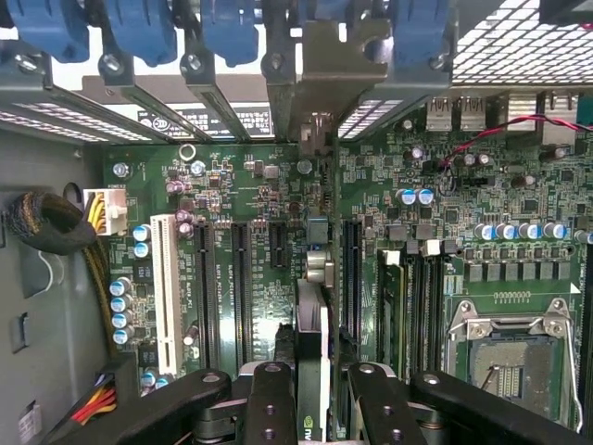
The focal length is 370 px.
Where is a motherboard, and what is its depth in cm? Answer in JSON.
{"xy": [454, 273], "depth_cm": 21.0}
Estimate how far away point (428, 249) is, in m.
0.19
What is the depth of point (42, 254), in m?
0.15
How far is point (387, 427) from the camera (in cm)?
7.7
